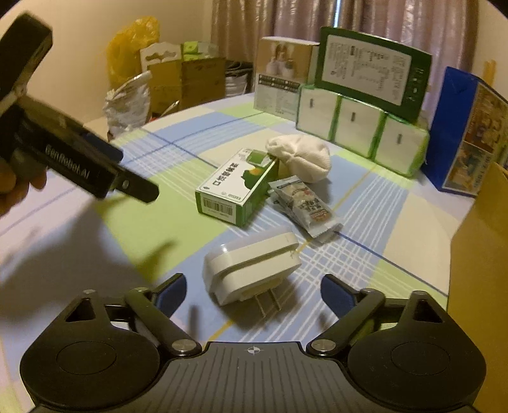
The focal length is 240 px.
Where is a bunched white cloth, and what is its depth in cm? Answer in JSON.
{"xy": [299, 157], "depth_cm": 26.9}
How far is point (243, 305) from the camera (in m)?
0.18
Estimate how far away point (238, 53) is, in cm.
148.2
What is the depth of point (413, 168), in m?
0.34
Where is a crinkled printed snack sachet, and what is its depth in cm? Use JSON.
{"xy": [303, 205], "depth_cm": 24.2}
